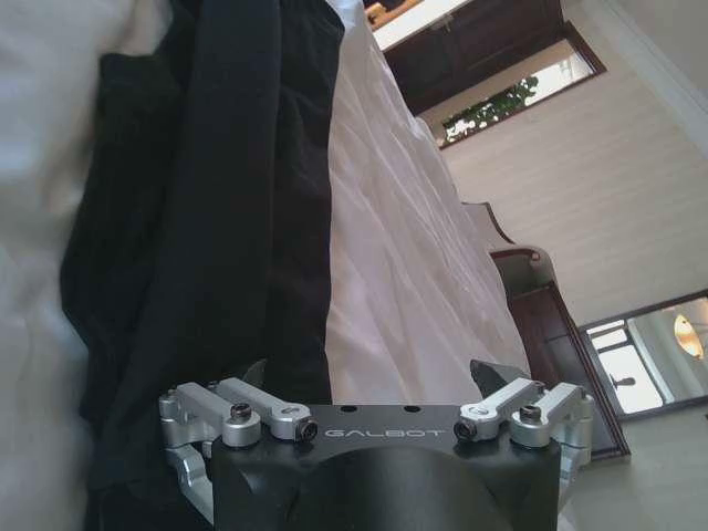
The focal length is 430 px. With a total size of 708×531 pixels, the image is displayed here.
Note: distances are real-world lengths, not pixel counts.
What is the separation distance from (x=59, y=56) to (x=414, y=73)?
205.02 inches

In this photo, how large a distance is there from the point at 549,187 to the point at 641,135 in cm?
83.7

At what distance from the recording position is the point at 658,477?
2685mm

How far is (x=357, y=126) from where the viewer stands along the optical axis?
1.736ft

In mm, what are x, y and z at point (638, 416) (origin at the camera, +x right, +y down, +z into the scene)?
(1907, 970, 2824)

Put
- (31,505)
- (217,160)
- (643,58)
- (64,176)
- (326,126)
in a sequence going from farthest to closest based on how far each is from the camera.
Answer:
(643,58)
(326,126)
(217,160)
(64,176)
(31,505)

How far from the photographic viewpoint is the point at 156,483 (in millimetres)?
152

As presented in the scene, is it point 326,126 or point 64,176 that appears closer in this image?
point 64,176

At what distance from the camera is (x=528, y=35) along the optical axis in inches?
181.31

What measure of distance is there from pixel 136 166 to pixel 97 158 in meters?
0.019

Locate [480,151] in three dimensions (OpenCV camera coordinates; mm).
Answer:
(1356, -1219, 4452)

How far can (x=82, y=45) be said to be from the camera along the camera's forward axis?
19.8 cm

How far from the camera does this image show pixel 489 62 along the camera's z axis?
4813mm

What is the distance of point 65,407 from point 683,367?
3591 mm

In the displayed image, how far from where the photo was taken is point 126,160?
19.6 centimetres

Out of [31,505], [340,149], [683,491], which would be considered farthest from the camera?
[683,491]

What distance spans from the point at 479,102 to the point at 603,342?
3.386m

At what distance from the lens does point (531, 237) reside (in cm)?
378.1

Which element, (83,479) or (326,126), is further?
(326,126)

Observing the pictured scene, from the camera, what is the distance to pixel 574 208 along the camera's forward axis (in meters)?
3.702

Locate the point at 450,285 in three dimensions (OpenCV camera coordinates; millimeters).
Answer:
(164, 27, 701)

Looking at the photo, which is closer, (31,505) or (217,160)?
(31,505)

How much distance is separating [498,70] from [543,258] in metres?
2.996
